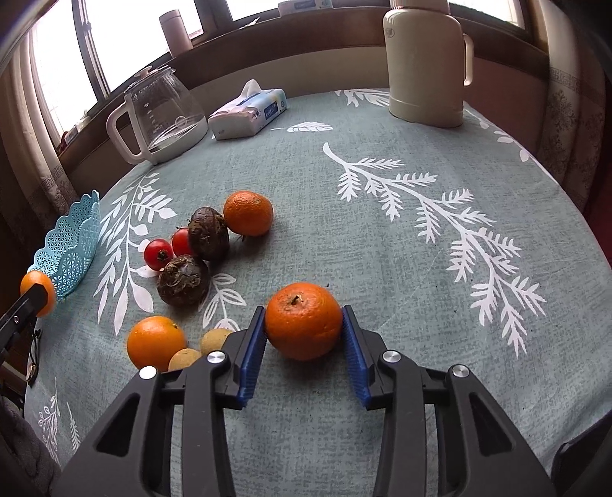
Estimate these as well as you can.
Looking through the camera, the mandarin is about 0.103 m away.
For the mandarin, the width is 0.038 m.
